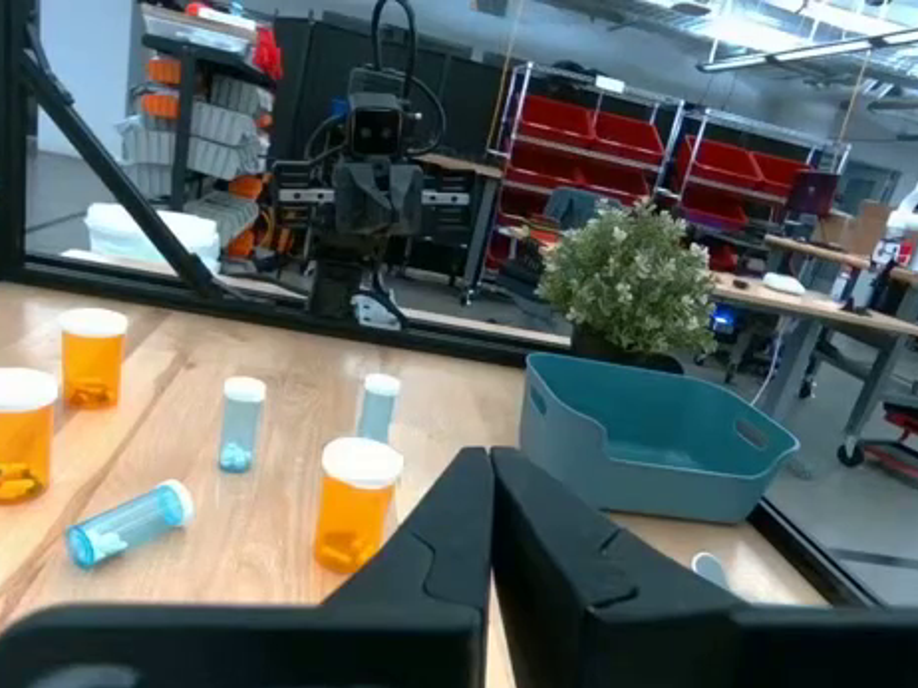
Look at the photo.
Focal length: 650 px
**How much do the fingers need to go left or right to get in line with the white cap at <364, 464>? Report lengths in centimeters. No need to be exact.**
Approximately 4 centimeters left.

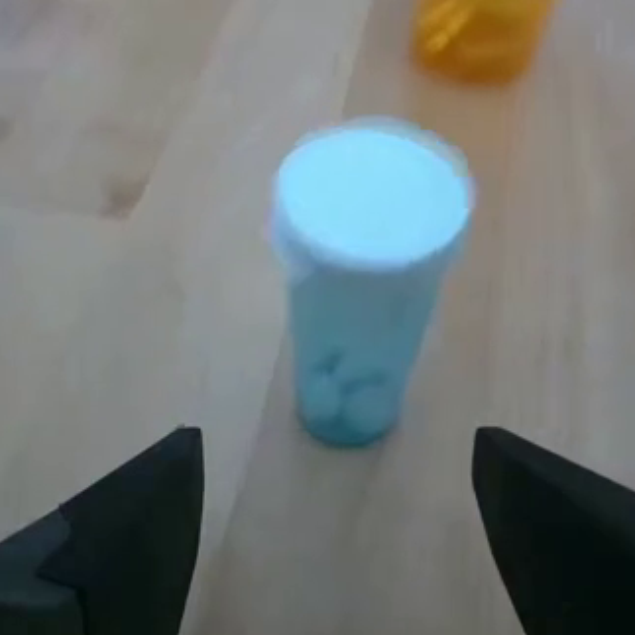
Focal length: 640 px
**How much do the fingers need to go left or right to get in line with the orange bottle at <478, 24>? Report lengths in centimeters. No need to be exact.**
Approximately 4 centimeters right.

